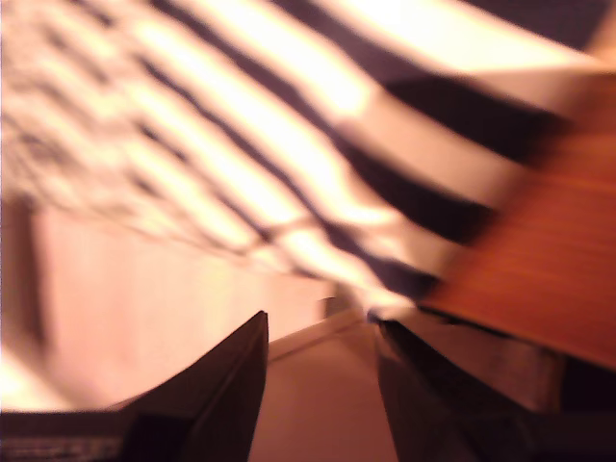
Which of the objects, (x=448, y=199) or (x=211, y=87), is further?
(x=211, y=87)

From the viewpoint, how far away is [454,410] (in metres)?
0.079

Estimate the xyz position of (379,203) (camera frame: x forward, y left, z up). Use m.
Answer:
(0.110, -0.017, 0.007)

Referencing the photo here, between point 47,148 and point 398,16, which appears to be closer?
point 398,16

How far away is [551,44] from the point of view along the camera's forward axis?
83mm

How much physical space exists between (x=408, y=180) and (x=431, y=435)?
0.056 m

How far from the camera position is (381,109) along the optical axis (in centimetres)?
10.6

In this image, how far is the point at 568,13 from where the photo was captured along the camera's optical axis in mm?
80

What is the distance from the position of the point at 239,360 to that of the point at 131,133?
112mm

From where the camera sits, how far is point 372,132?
4.27 inches

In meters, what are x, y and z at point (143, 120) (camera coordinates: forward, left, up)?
(0.164, 0.063, 0.041)

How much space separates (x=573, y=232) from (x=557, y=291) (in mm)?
13

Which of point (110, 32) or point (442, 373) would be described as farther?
point (110, 32)

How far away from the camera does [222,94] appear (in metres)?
0.137

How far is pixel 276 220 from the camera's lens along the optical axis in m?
0.133

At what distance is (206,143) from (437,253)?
3.33 inches

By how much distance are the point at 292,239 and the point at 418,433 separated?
0.204 feet

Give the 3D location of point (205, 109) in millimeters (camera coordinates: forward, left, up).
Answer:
(143, 35, 40)

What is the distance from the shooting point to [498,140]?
3.62 inches

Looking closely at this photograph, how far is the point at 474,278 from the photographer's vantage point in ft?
0.340

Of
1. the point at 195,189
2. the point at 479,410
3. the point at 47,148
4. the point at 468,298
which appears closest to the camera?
the point at 479,410

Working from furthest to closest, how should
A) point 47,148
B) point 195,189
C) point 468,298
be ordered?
point 47,148 > point 195,189 > point 468,298

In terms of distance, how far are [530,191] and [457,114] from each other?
0.022 m
